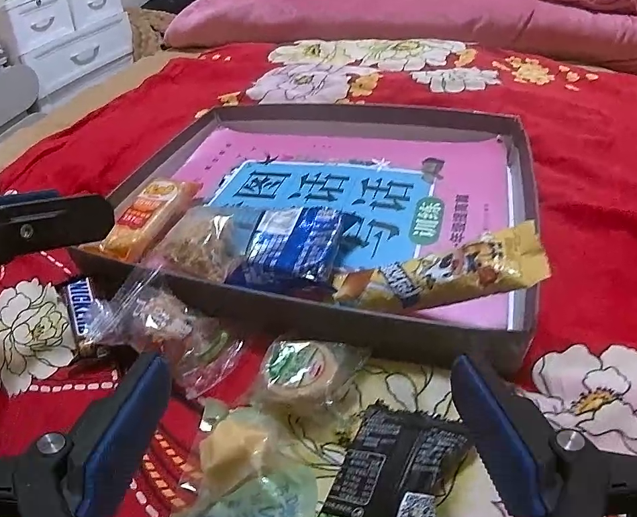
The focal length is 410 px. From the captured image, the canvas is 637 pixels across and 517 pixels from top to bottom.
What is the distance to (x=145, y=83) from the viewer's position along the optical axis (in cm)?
57.2

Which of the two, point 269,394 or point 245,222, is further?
point 245,222

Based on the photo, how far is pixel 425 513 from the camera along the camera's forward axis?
0.383 feet

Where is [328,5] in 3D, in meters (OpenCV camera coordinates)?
(0.019, -0.456, 0.642)

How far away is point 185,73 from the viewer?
587mm

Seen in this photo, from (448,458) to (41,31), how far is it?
67.23 inches

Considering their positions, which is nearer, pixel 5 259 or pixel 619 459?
pixel 619 459

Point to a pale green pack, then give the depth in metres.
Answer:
[245,513], 0.136 metres

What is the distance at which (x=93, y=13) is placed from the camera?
1.28 m

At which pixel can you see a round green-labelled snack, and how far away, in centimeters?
[302,369], 17.7 centimeters

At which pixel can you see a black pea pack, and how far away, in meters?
[396,493], 0.126 meters

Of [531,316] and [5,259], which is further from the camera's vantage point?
[531,316]

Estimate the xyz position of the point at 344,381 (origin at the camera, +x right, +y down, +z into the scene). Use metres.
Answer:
(0.011, 0.054, 0.175)

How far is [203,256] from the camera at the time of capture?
0.771ft

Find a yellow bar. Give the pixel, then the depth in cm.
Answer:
(446,279), 17.0 cm

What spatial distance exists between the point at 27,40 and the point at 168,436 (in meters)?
1.58

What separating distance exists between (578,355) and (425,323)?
8.3 cm

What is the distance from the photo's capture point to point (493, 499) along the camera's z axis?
13.1 cm

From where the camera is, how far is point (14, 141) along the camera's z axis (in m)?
0.58

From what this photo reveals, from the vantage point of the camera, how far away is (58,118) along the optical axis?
0.62 m

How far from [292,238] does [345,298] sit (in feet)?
0.17

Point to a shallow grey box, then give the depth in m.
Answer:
[527, 205], 0.239 m
